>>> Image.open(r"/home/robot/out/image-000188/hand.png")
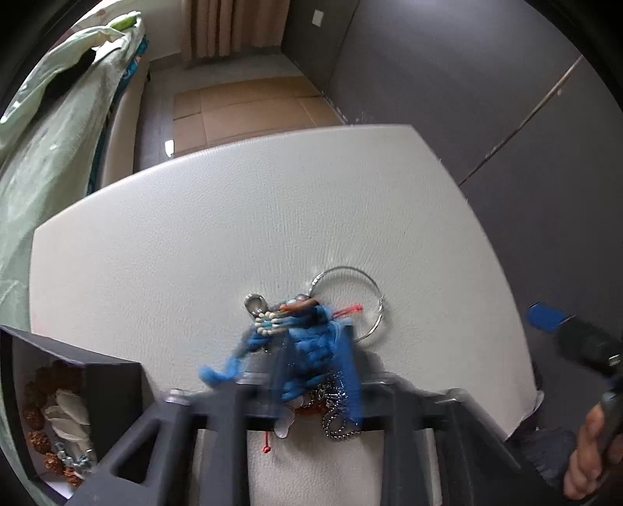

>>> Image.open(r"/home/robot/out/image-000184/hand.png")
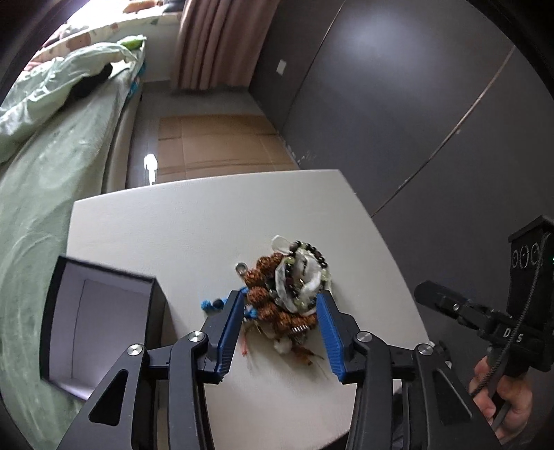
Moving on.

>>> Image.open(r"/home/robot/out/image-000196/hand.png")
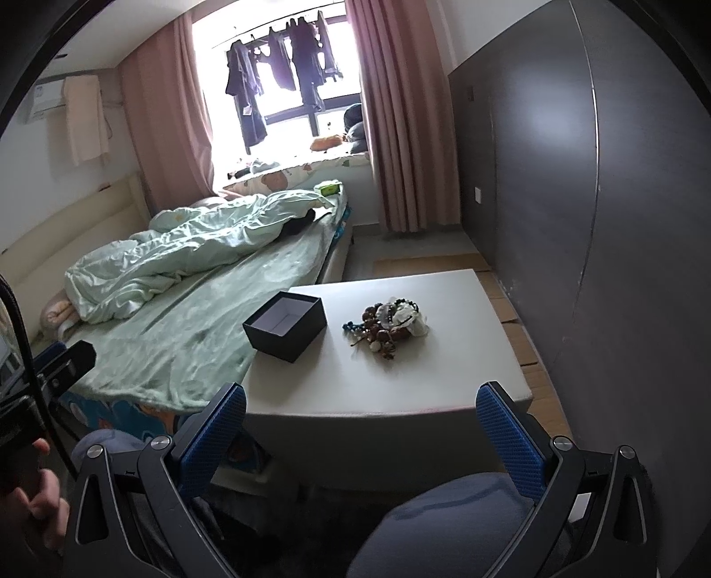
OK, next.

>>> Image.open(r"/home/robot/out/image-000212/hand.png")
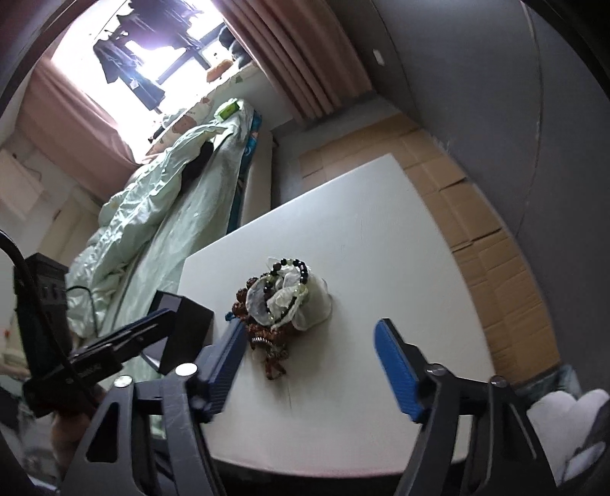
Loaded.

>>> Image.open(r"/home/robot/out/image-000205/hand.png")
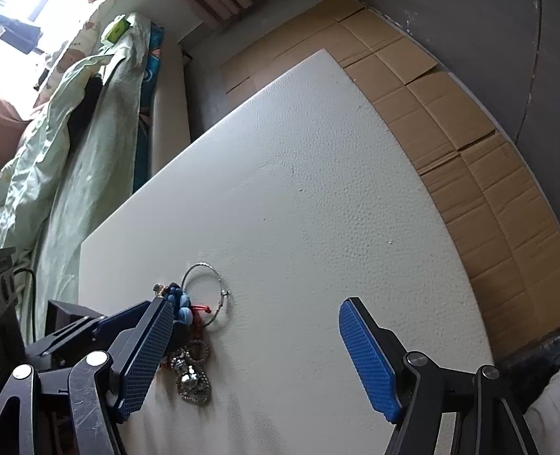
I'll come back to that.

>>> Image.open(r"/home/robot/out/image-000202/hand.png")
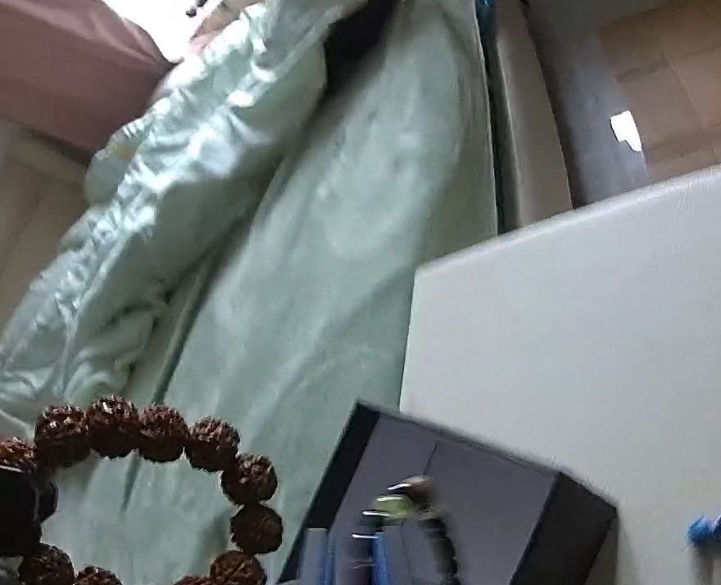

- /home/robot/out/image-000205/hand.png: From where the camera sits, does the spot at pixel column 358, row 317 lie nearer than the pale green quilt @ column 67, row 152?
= yes
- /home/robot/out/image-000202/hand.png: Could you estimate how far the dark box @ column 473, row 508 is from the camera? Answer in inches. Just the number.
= 5.7
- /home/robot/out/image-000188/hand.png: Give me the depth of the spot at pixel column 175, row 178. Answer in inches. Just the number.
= 6.1
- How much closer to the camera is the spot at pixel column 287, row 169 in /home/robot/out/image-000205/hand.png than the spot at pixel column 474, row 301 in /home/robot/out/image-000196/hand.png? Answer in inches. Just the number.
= 11.5
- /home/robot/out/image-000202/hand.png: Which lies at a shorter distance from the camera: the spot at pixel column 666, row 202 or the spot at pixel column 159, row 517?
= spot at pixel column 666, row 202
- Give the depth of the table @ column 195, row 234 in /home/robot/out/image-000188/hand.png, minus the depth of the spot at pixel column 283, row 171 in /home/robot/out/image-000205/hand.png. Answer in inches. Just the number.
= -2.1
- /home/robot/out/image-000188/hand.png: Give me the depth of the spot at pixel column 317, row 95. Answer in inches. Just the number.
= 35.6
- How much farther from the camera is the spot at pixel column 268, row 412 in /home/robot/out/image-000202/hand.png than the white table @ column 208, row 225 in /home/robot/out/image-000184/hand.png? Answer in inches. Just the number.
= 4.9
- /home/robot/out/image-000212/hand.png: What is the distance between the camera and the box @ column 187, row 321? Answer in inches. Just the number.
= 11.1
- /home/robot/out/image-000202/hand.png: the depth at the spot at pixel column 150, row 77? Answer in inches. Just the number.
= 66.3
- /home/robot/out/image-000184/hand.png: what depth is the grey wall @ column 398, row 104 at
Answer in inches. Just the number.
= 19.6
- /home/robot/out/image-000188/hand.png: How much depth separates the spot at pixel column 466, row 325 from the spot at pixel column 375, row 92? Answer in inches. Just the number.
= 18.7
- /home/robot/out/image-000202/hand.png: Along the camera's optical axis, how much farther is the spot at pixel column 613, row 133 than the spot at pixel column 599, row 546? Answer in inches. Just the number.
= 27.3
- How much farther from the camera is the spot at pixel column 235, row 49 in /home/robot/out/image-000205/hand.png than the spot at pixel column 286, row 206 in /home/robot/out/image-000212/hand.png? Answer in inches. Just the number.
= 30.1
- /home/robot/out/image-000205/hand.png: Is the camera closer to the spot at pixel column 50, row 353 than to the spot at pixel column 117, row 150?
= yes
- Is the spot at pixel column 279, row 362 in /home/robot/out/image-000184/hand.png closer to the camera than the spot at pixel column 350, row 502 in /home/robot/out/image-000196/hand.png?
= yes
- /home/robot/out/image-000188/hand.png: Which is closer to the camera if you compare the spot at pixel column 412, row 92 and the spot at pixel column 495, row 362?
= spot at pixel column 495, row 362
